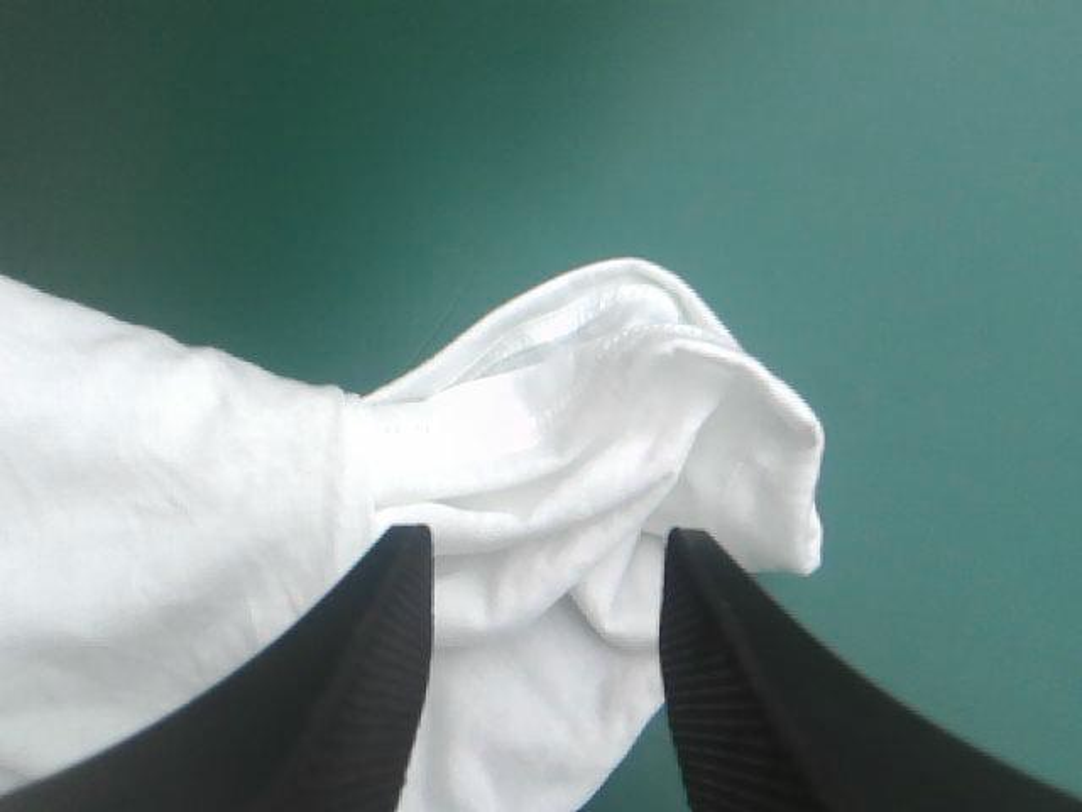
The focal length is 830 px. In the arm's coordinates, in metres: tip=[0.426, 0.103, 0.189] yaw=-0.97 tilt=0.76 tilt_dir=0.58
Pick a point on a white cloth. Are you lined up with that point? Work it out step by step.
White cloth: at (190, 494)
Spot straight below the gripper: (528, 643)
Error right in the picture ≈ -0.087 m
Error up in the picture ≈ 0.033 m
Picture right, in the arm's axes = (cos(yaw), sin(yaw)) = (cos(-0.97), sin(-0.97)) = (0.565, -0.825)
Picture up, in the arm's axes = (-sin(yaw), cos(yaw)) = (0.825, 0.565)
Move = error right × picture right + error up × picture up = -0.087 × (0.565, -0.825) + 0.033 × (0.825, 0.565) = (-0.022, 0.090) m
New position = tip + move = (0.426, 0.103) + (-0.022, 0.090) = (0.404, 0.193) m
Distance to move = √((-0.022)² + 0.090²) = 0.093 m
Lined up (within 0.02 m)? 0.093 ≥ 0.02, so no
